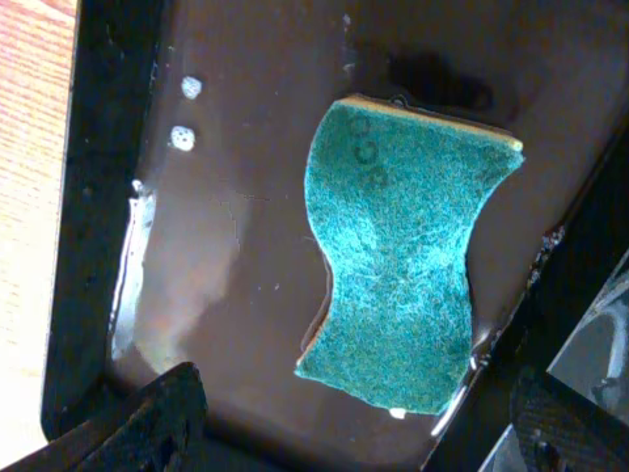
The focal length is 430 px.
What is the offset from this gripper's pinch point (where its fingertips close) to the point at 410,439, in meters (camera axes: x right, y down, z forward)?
(0.042, 0.073, 0.123)

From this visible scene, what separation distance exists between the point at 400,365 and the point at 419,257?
0.048m

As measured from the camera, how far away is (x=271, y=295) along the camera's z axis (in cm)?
20.6

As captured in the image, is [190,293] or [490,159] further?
[190,293]

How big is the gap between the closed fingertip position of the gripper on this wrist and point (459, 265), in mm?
76

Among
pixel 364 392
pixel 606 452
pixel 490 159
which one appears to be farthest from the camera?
pixel 364 392

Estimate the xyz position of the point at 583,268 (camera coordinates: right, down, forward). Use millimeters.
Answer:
(103, 12, 152)

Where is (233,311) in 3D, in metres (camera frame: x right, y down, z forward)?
(-0.039, 0.037, 0.213)

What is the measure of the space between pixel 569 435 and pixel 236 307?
16.4 centimetres

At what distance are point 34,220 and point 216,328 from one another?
0.338 ft

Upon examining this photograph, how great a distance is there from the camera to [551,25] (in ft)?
0.466

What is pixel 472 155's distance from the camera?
13.7 centimetres

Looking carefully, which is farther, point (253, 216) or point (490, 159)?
point (253, 216)

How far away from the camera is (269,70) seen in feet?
0.557

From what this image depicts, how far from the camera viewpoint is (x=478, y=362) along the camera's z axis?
7.65 inches

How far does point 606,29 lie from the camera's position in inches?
5.44

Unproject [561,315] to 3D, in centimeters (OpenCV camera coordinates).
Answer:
(9.7, 3.1, 15.8)

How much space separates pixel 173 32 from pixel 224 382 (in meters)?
0.168

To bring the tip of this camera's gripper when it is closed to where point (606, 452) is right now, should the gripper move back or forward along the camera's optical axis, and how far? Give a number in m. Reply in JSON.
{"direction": "back", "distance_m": 0.035}

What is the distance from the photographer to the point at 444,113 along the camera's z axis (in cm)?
16.1

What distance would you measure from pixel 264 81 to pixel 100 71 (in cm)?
5.6

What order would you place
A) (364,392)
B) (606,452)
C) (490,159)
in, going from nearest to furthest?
(606,452) < (490,159) < (364,392)

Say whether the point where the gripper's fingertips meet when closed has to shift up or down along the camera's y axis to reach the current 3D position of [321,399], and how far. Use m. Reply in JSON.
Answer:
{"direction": "down", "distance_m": 0.051}

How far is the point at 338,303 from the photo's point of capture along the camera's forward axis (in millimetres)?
169

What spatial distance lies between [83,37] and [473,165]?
0.130m

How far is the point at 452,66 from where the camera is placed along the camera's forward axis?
0.154 meters

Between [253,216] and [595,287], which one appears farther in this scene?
[253,216]
